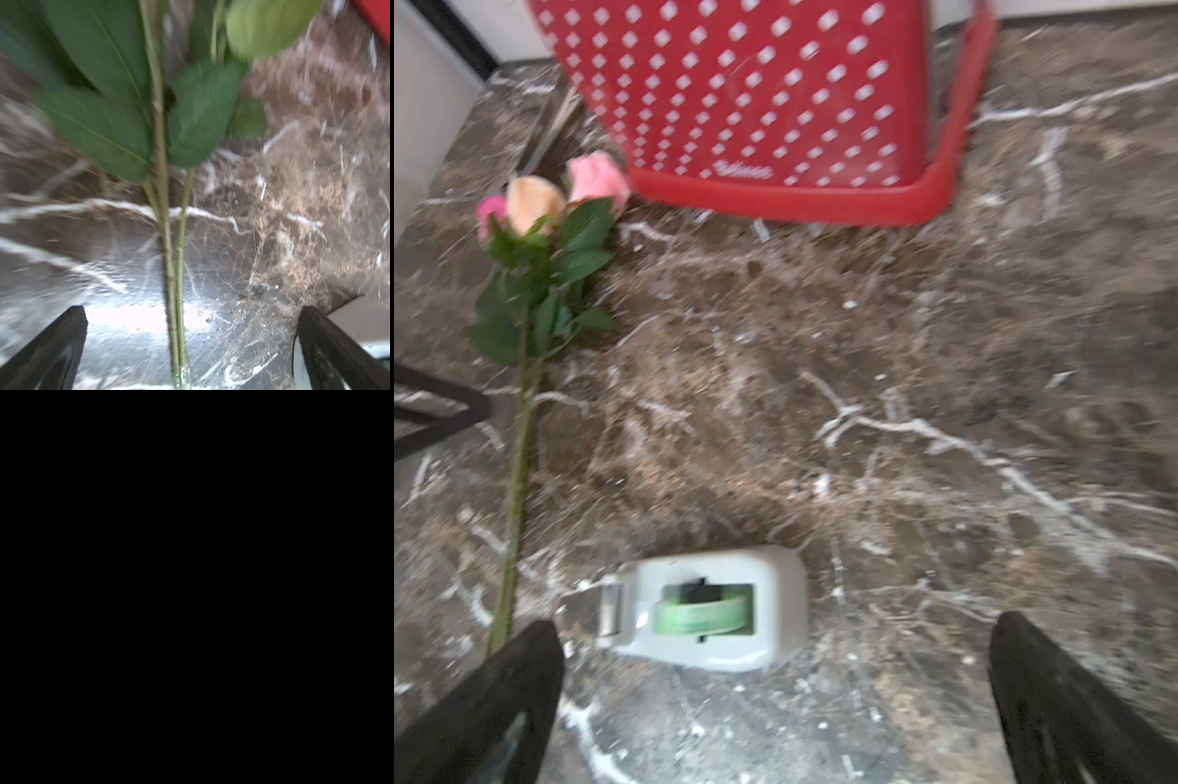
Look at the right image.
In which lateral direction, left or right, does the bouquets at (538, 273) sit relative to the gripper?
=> Looks like left.
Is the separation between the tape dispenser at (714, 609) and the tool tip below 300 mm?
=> Yes.
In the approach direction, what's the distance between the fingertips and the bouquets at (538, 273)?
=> 321 mm from the fingertips.
